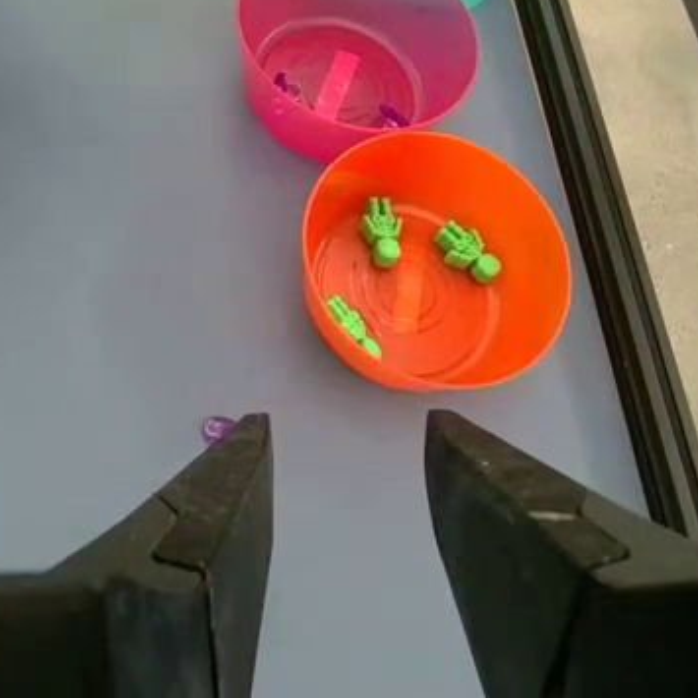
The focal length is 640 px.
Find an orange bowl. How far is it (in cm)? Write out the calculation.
Location: (465, 333)
Endpoints: (303, 261), (569, 261)
Apparent span = 569 - 303 = 266 px
Physical span ≈ 11.5 cm
Depth = focal length * physical span / apparent span = 640 * 11.5 / 266 = 27.7 cm
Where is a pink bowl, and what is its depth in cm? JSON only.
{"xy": [358, 56], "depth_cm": 34.6}
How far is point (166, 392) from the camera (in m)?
0.27
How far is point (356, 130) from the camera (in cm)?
28.5
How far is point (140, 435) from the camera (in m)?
0.26
